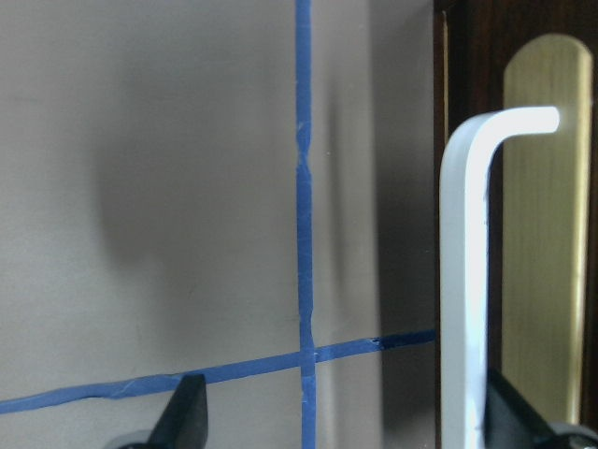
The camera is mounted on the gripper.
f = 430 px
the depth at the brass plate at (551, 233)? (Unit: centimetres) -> 15.9 centimeters
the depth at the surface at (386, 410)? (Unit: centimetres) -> 31.1 centimeters
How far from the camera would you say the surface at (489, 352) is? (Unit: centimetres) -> 18.4 centimeters
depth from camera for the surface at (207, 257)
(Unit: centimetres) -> 25.5 centimeters
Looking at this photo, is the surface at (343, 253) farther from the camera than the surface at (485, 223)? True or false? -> true
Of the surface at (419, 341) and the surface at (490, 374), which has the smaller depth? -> the surface at (490, 374)
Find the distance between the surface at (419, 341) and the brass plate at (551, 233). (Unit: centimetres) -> 17.5 centimeters
